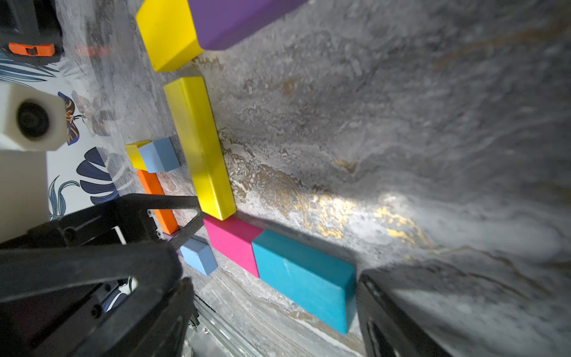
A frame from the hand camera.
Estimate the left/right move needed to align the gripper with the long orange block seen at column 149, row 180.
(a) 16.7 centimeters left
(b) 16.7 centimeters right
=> (a) 16.7 centimeters left
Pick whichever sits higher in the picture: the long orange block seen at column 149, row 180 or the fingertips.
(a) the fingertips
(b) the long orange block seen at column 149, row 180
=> (b) the long orange block seen at column 149, row 180
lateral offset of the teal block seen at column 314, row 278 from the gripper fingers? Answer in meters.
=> 0.018 meters right
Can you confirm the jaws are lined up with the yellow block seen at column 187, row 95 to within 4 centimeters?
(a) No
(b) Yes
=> (a) No
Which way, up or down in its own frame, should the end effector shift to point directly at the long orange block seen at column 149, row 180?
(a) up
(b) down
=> (b) down
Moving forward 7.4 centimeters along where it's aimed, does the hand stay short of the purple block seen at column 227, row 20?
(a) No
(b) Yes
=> (a) No
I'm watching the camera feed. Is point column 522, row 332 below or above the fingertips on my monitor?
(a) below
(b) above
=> (a) below
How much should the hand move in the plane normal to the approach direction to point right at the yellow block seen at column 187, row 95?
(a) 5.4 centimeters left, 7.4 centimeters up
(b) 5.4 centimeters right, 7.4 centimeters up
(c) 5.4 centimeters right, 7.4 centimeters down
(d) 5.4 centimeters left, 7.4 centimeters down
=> (a) 5.4 centimeters left, 7.4 centimeters up
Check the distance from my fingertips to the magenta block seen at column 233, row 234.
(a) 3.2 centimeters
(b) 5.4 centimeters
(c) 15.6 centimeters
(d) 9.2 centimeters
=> (b) 5.4 centimeters
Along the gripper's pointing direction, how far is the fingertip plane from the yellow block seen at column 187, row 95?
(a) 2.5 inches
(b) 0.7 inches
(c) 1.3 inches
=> (a) 2.5 inches
